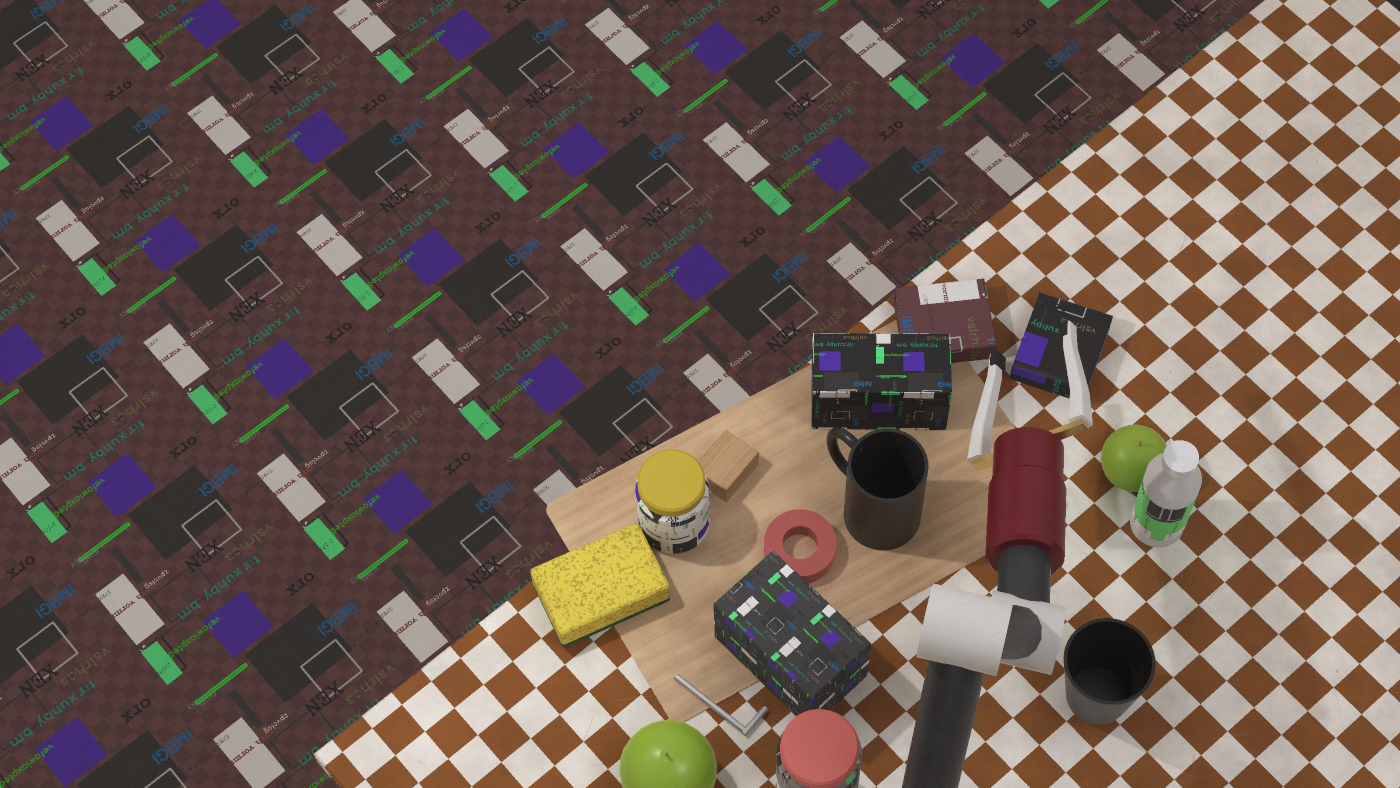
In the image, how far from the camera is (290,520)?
322.0 cm

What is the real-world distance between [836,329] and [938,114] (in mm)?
364

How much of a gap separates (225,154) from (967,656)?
1938 millimetres

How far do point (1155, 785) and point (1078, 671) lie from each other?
0.117 meters

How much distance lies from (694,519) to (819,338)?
205 millimetres

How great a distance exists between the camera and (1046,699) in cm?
218.7

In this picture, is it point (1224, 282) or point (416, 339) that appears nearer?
point (1224, 282)

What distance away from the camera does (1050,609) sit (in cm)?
197.3

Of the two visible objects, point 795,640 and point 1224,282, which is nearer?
point 795,640

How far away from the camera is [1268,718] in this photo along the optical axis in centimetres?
217.6

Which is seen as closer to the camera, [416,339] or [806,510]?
[806,510]

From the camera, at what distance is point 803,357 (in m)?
3.309

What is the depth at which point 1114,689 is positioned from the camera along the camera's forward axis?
218.6 cm

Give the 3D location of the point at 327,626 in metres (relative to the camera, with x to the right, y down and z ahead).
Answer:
(-0.467, 0.292, 3.155)

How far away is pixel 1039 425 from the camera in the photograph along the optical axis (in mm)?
2303

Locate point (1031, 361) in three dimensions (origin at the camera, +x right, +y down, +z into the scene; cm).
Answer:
(30.3, -3.0, 230.2)

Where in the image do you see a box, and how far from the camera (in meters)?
(949, 316), 2.322 meters

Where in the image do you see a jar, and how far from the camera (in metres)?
[673,501], 2.170 metres

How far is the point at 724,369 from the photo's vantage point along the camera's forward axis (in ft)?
10.837
